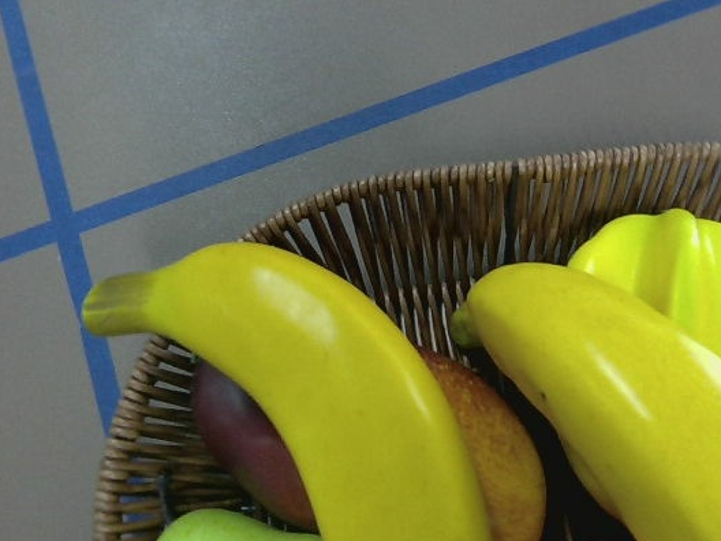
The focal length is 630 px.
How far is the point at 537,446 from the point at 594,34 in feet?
0.62

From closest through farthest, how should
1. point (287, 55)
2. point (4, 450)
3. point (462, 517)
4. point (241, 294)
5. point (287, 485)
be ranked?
point (462, 517) < point (241, 294) < point (287, 485) < point (4, 450) < point (287, 55)

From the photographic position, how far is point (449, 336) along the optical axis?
0.800 ft

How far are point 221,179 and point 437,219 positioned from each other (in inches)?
3.92

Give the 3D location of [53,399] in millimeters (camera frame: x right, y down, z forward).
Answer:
(-124, 52, 257)

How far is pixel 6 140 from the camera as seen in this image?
11.07 inches

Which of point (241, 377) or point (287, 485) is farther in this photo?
point (287, 485)

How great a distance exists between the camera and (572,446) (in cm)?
16.7

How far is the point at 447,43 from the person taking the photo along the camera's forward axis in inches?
11.13

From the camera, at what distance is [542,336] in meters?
0.17

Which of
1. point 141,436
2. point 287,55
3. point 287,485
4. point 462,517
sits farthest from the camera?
point 287,55

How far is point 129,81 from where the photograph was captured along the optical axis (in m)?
0.28

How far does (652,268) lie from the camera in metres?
0.20

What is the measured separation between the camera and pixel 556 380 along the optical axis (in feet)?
0.54

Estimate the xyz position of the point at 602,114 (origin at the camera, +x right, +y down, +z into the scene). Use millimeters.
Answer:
(106, -68, 273)

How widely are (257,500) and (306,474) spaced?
0.06 m

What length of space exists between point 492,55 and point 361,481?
0.682 ft

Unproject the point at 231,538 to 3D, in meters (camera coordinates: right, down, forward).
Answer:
(-0.038, 0.079, 0.186)

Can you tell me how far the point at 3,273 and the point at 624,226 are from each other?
248 mm

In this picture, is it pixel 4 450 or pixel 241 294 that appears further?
pixel 4 450

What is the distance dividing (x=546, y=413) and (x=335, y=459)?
6.2cm

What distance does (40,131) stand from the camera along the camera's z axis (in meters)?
0.28

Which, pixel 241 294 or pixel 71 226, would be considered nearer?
pixel 241 294
